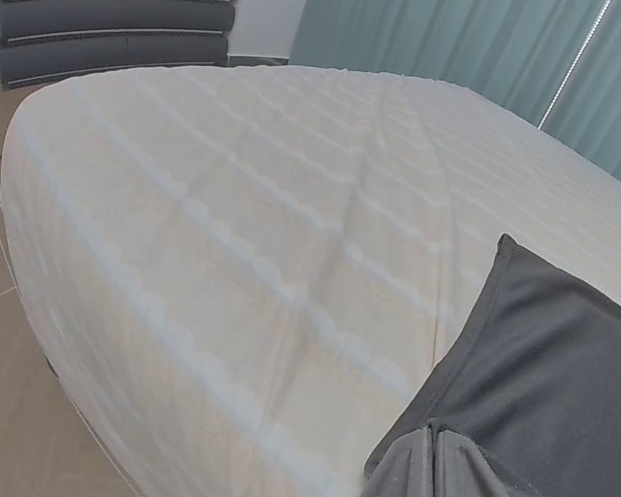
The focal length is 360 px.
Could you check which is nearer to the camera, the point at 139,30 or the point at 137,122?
The point at 137,122 is nearer.
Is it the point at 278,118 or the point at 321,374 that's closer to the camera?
the point at 321,374
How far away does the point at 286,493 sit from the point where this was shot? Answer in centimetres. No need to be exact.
Approximately 16 cm.
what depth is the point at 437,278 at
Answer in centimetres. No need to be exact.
29 cm or so.
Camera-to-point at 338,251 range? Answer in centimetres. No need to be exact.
I'd estimate 29 cm.
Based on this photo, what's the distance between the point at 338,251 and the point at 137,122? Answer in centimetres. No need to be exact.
Just about 26 cm.
